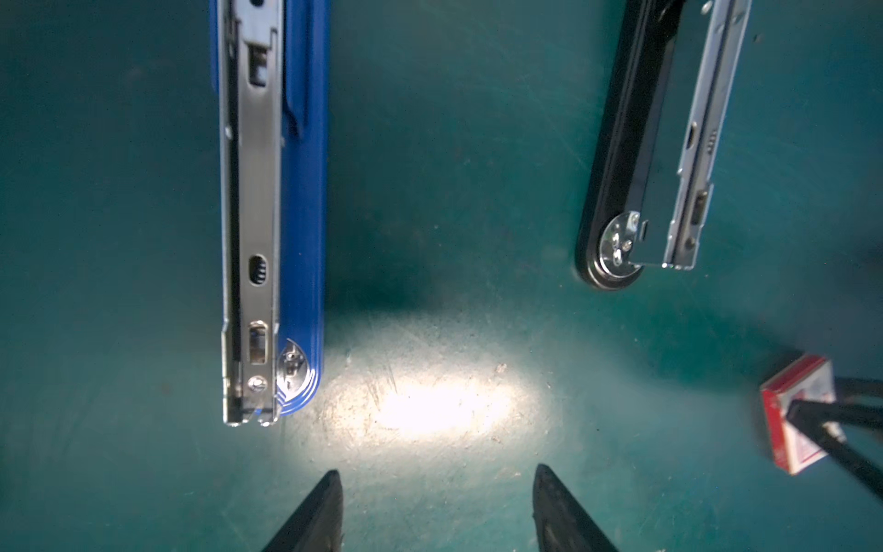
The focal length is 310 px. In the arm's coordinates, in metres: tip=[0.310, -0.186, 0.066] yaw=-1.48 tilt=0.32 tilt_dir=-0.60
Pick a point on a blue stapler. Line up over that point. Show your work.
Blue stapler: pixel (295, 191)
Where the gripper would land: (409, 376)
Gap right in the image ≈ -0.042 m
Gap up in the image ≈ 0.078 m
Image right, in the arm's axes = (cos(yaw), sin(yaw)) = (cos(-1.48), sin(-1.48)) = (0.091, -0.996)
Image up, in the arm's axes = (-sin(yaw), cos(yaw)) = (0.996, 0.091)
Move = gap right × image right + gap up × image up = -0.042 × (0.091, -0.996) + 0.078 × (0.996, 0.091) = (0.074, 0.049) m
Target = tip + move = (0.310, -0.186) + (0.074, 0.049) = (0.384, -0.137) m
Distance to move = √(0.074² + 0.049²) = 0.089 m
Lined up to begin with (within 0.02 m)? 0.089 ≥ 0.02, so no
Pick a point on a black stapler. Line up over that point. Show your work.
Black stapler: pixel (621, 158)
Where the gripper would land: (409, 376)
Gap right in the image ≈ 0.096 m
Gap up in the image ≈ 0.094 m
Image right, in the arm's axes = (cos(yaw), sin(yaw)) = (cos(-1.48), sin(-1.48)) = (0.091, -0.996)
Image up, in the arm's axes = (-sin(yaw), cos(yaw)) = (0.996, 0.091)
Move = gap right × image right + gap up × image up = 0.096 × (0.091, -0.996) + 0.094 × (0.996, 0.091) = (0.102, -0.087) m
Target = tip + move = (0.310, -0.186) + (0.102, -0.087) = (0.412, -0.273) m
Distance to move = √(0.102² + (-0.087)²) = 0.134 m
Lined up to begin with (within 0.02 m)? 0.134 ≥ 0.02, so no
